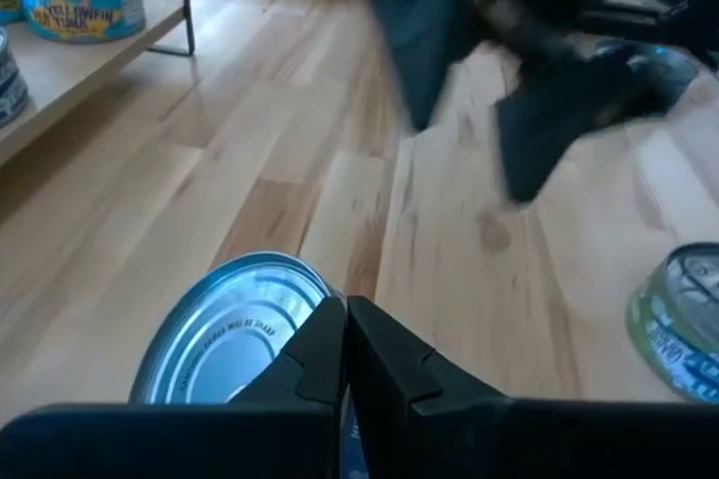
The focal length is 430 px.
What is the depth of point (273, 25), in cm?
47.2
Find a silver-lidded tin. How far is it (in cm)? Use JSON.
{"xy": [239, 314], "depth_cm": 13.5}
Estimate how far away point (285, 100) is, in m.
0.36
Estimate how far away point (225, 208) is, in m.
0.26
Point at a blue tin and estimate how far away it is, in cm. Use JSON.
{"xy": [69, 20], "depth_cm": 29.2}
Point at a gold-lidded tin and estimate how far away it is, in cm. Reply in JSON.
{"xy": [679, 308], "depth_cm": 19.0}
